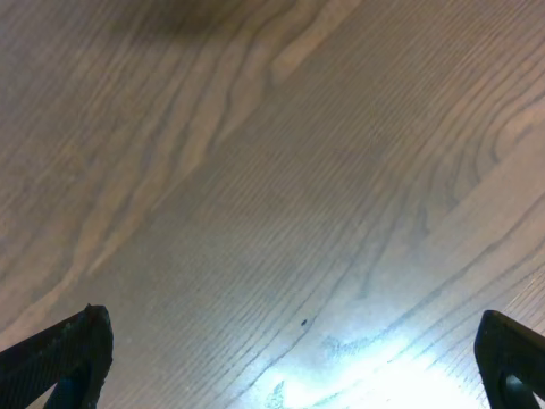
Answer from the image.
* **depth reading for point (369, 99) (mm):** 305
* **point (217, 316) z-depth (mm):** 317
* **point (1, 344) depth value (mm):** 320
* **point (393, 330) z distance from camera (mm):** 317
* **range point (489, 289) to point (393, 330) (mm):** 93
